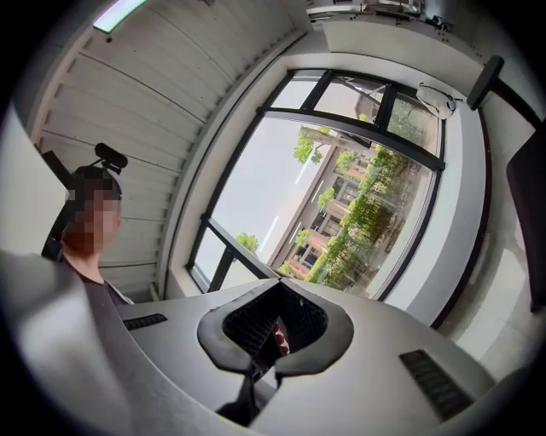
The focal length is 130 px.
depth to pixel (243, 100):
109 cm
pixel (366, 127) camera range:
74 cm
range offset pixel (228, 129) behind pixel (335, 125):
30 cm
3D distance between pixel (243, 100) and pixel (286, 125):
55 cm
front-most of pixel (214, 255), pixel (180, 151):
Pixel (180, 151)
